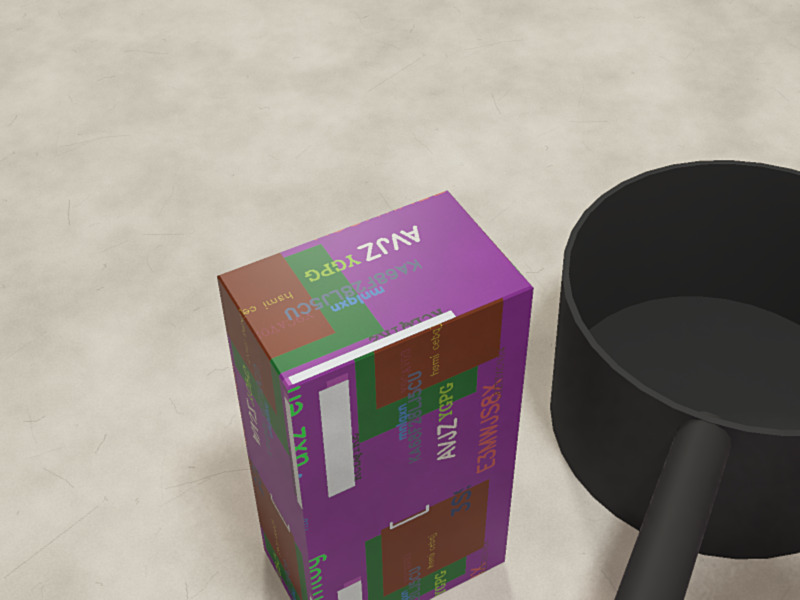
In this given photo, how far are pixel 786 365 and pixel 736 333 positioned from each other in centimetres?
3.1

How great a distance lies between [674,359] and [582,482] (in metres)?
0.094

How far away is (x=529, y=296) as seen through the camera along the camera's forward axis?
1.313 ft

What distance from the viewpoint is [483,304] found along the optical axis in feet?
1.286

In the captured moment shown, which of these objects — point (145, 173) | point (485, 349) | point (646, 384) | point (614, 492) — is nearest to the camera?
point (485, 349)

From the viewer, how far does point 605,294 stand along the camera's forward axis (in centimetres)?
61.0

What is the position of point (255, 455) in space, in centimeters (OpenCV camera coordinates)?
(-5.7, 6.2, 46.3)

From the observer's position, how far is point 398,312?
390 mm

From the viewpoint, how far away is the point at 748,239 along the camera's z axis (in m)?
0.602

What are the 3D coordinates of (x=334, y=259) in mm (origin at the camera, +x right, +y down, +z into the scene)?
(-23, -14, 408)

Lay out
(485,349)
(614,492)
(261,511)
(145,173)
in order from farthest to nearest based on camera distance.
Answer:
(145,173), (614,492), (261,511), (485,349)

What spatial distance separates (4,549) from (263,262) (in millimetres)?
224

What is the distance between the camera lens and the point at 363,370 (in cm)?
38.1

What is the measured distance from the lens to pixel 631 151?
0.729 meters

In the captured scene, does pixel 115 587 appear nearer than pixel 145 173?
Yes

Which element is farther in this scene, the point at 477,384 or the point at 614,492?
the point at 614,492

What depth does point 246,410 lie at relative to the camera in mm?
445

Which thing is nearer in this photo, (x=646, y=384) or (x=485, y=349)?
(x=485, y=349)

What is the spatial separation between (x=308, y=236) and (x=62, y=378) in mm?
162

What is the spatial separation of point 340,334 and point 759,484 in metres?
0.206

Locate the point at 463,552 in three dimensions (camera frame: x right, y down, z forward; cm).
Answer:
(2.7, 10.8, 50.0)

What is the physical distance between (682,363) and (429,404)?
0.764ft

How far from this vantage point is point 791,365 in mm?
601
